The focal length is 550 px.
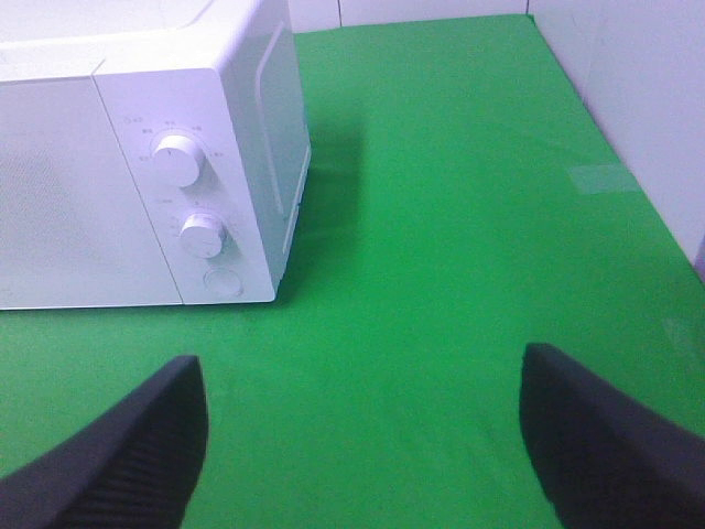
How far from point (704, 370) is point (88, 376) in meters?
0.532

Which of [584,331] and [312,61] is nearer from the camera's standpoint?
[584,331]

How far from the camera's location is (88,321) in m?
0.554

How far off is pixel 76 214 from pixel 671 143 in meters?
0.590

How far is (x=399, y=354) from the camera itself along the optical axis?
494 mm

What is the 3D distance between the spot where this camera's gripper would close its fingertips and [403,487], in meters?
0.318

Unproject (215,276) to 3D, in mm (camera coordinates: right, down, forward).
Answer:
(-127, 29, 511)

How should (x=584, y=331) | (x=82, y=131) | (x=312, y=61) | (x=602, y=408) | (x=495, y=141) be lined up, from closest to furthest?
(x=602, y=408)
(x=82, y=131)
(x=584, y=331)
(x=495, y=141)
(x=312, y=61)

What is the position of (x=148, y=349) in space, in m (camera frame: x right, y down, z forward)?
(-0.192, 0.099, 0.520)

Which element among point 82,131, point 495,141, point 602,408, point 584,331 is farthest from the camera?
point 495,141

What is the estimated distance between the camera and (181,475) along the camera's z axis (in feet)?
0.376

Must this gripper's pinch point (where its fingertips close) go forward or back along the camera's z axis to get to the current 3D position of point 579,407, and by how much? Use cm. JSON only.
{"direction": "back", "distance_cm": 2.2}

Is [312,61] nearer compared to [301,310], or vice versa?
[301,310]

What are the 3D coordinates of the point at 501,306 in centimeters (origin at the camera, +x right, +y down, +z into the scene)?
(14.3, 6.0, 52.9)

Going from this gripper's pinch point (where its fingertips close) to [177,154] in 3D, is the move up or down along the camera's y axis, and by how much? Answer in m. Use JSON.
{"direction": "up", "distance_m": 0.098}

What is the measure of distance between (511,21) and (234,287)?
86.3cm

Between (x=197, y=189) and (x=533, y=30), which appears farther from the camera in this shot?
(x=533, y=30)

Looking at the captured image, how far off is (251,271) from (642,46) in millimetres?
513

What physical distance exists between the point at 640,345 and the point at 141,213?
444 mm

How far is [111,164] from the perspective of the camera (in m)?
0.437

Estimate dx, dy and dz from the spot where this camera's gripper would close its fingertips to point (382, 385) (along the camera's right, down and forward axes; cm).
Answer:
(2.6, 8.9, 35.0)

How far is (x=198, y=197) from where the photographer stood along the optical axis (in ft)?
1.484

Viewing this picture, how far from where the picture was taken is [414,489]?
15.74 inches

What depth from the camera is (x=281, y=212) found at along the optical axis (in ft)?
1.824

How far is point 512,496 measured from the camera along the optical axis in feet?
1.284

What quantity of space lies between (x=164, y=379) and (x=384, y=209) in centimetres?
56.2

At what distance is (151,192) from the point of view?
1.482ft
